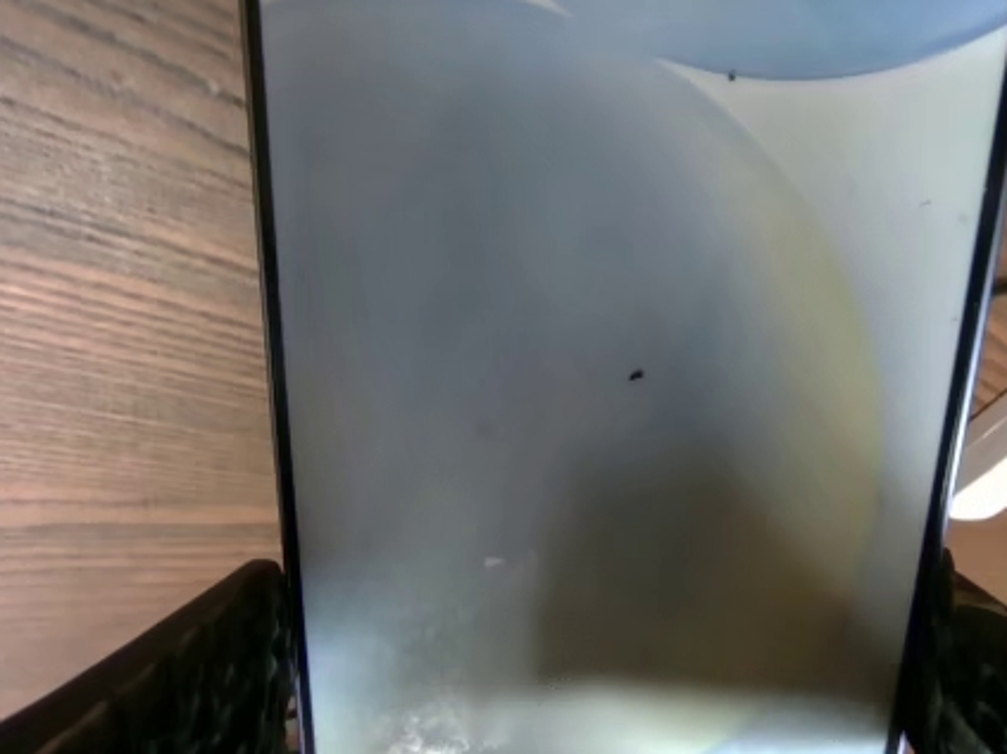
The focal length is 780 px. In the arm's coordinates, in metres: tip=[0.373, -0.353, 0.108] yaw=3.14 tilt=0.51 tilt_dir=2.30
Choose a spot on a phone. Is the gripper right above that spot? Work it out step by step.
Phone: at (632, 117)
Where the gripper would land: (609, 605)
Gap right in the image ≈ 0.010 m
Gap up in the image ≈ 0.052 m
Image right, in the arm's axes = (cos(yaw), sin(yaw)) = (cos(3.14), sin(3.14)) = (-1.000, 0.002)
Image up, in the arm's axes = (-sin(yaw), cos(yaw)) = (-0.002, -1.000)
Move = gap right × image right + gap up × image up = 0.010 × (-1.000, 0.002) + 0.052 × (-0.002, -1.000) = (-0.010, -0.052) m
New position = tip + move = (0.373, -0.353) + (-0.010, -0.052) = (0.363, -0.405) m
Length of the move = √((-0.010)² + (-0.052)²) = 0.053 m
Lined up (within 0.02 m)? 0.053 ≥ 0.02, so no
